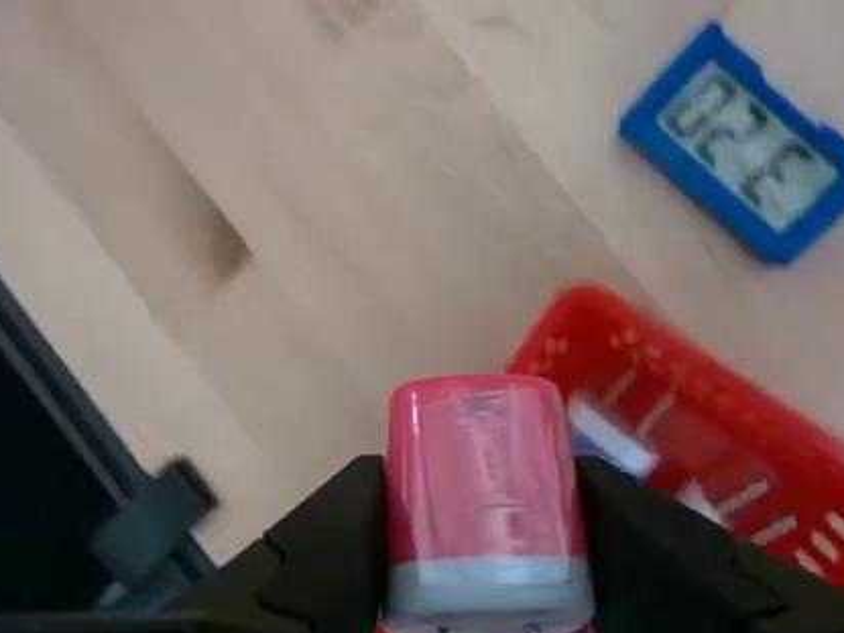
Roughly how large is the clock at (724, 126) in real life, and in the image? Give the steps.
Physical span ≈ 6.2 cm
Edge pixels: (663, 72), (832, 222)
Apparent span = √((832 - 663)² + (222 - 72)²) = 226 px
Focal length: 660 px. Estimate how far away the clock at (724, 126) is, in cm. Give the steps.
Depth = focal length · physical span / apparent span = 660 · 6.2 / 226 = 18.1 cm
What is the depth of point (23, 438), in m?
0.27
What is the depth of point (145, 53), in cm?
23.2
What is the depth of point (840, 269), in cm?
18.9
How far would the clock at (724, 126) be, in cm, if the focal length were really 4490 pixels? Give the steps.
Depth = focal length · physical span / apparent span = 4490 · 6.2 / 226 = 123.2 cm
